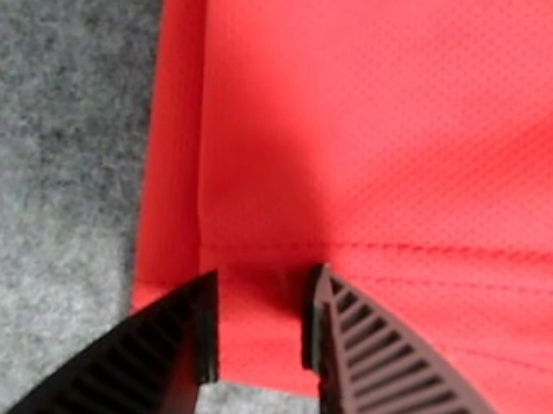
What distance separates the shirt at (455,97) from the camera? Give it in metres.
Along the camera's viewing axis, the shirt at (455,97) is 0.124 meters out.
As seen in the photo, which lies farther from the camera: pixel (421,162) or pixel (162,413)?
Of the pair pixel (421,162) and pixel (162,413), the one farther out is pixel (421,162).
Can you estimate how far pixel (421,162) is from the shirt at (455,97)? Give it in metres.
Between the shirt at (455,97) and pixel (421,162), the distance is 0.013 meters.
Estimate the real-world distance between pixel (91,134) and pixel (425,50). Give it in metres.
The estimated distance from pixel (425,50) to pixel (91,134) is 0.063 meters.
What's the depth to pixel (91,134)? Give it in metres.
From the viewpoint of this photo, pixel (91,134) is 0.130 meters away.
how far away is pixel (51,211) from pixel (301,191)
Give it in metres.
The real-world distance between pixel (301,191) and pixel (51,211) is approximately 0.048 meters.
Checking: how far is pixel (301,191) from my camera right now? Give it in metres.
The camera's distance to pixel (301,191) comes out to 0.128 meters.
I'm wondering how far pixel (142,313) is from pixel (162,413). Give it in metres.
Going straight from pixel (162,413) to pixel (142,313) covers 0.021 meters.
